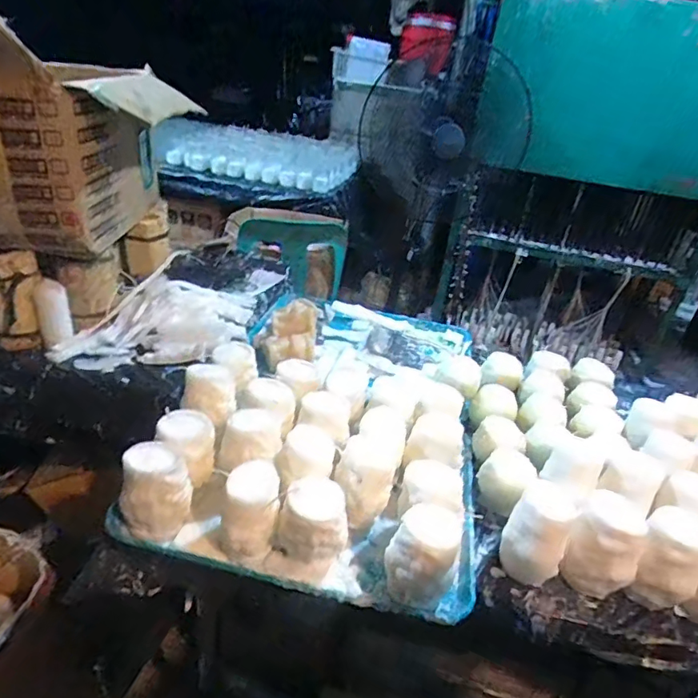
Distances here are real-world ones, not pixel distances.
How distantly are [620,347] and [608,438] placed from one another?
6.184 ft

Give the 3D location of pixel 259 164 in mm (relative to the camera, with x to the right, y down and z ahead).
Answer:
(-352, -727, 1967)

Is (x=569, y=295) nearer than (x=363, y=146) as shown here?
No

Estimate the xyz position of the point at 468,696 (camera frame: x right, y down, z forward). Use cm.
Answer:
(20.2, 58.6, 84.1)

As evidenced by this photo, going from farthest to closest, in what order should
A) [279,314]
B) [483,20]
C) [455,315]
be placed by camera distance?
1. [455,315]
2. [483,20]
3. [279,314]

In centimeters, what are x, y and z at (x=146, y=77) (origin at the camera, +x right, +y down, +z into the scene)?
(-40.6, -54.5, 100.2)

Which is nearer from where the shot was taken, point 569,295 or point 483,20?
point 483,20

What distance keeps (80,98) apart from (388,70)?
1.90m

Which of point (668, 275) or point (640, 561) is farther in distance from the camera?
point (668, 275)

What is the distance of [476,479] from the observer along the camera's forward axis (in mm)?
708

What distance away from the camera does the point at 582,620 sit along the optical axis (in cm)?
57.2

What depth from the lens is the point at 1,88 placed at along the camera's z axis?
643 mm

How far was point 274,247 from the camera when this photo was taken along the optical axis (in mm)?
1618

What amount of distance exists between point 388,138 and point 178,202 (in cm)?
90.7

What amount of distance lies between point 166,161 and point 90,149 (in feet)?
4.43

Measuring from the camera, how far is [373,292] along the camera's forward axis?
225.1 centimetres

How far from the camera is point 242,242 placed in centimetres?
163.6

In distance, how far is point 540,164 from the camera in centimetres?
181.7

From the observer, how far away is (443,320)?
2242 millimetres

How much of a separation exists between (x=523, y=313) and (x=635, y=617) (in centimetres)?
185.8

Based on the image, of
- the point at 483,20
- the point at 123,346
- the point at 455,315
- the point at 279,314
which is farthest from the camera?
the point at 455,315

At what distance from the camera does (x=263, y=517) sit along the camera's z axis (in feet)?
1.78

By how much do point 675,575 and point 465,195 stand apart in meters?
1.60
